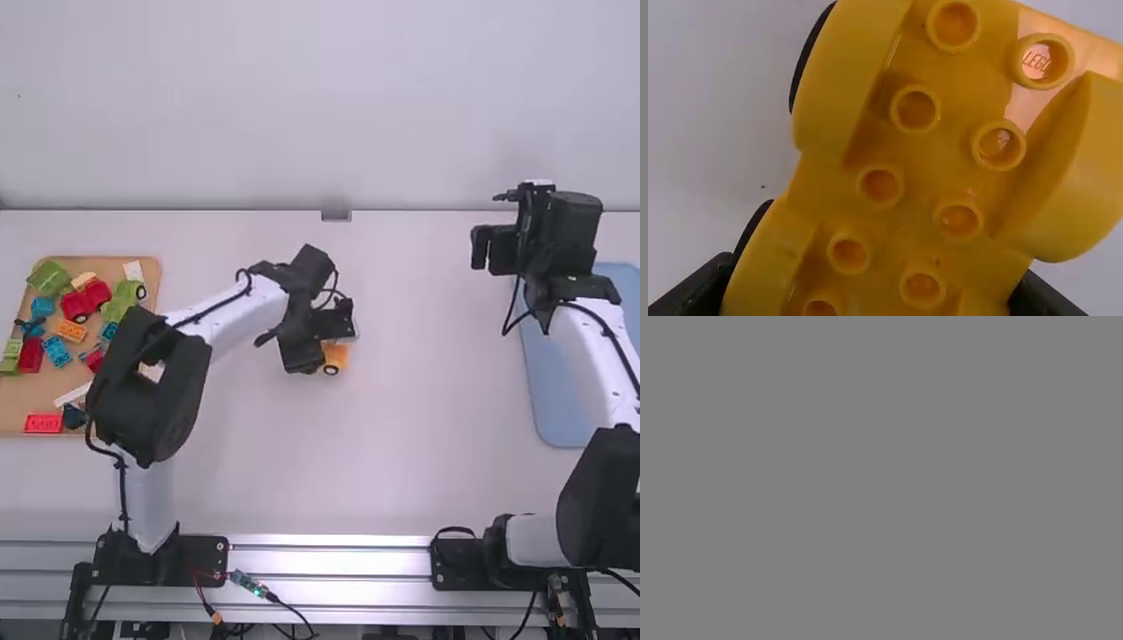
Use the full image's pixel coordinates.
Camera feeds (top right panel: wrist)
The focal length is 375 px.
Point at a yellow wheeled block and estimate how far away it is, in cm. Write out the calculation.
Position in the image: (916, 164)
Opposite edges: (794, 143), (1077, 256)
Apparent span = sqrt((1077 - 794)^2 + (256 - 143)^2) = 305 px
Actual span ≈ 5.4 cm
Distance from the camera = focal length * actual span / apparent span = 375 * 5.4 / 305 = 6.6 cm
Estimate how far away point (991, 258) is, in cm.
7.3
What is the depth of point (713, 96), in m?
0.135
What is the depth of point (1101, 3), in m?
0.117
